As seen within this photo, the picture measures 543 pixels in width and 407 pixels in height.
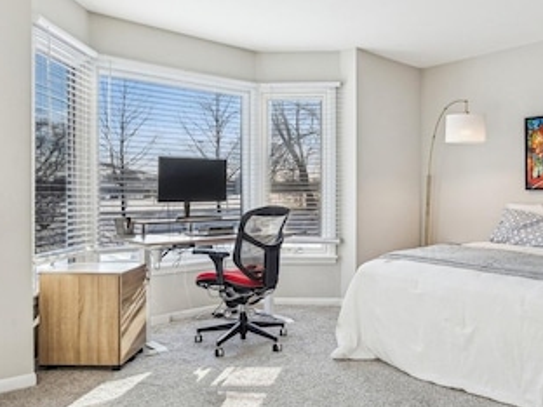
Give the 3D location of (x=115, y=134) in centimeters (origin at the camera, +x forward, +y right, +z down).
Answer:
(461, -128, -58)

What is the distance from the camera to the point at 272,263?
3.85m

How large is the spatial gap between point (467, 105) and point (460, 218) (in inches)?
47.0

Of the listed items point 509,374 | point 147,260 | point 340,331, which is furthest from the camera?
point 147,260

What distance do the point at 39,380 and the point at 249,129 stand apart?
2.93m

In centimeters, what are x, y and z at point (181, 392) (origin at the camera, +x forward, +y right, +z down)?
(307, -50, 110)

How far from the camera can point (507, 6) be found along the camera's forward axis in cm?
380

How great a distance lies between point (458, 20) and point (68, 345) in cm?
380

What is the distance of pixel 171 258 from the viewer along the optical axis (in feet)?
16.0

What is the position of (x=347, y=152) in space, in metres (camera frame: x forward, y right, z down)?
(5.20, 0.79, -0.52)

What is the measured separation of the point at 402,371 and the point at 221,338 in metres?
1.44

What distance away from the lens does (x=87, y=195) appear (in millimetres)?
4360

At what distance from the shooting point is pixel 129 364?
3620 millimetres

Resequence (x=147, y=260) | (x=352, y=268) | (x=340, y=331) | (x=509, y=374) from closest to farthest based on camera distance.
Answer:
(x=509, y=374), (x=340, y=331), (x=147, y=260), (x=352, y=268)

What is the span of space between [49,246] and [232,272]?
1308 mm

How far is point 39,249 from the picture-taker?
3.85 m

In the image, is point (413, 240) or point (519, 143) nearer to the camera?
point (519, 143)

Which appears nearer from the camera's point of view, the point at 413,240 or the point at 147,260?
the point at 147,260

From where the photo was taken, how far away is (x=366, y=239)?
5.16 meters

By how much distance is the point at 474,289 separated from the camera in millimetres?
2866

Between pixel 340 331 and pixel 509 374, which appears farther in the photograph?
pixel 340 331

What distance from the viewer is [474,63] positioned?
520cm

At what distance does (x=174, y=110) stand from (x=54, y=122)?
116cm
